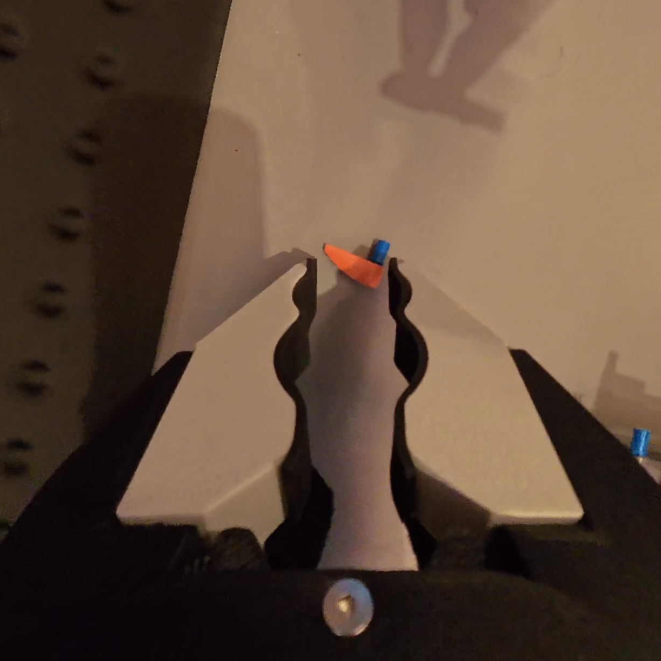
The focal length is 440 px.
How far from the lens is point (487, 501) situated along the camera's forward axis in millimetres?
65

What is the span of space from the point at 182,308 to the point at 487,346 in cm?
10.1

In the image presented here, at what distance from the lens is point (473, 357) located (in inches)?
3.58

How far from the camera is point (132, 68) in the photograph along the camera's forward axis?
0.123 meters

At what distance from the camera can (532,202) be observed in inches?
6.75

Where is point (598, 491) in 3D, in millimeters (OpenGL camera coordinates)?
(41, -24, -66)

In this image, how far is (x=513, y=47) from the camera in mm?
165

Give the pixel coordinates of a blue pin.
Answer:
[378, 251]

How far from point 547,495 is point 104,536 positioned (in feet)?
0.209

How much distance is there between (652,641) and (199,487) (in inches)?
2.40

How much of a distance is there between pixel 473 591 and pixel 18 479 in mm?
125

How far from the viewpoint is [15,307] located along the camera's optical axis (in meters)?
0.122

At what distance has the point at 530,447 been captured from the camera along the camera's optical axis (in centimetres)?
7.3

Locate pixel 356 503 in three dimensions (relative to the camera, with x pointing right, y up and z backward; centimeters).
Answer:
(1.0, -6.4, -16.6)

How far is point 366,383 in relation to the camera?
163 millimetres
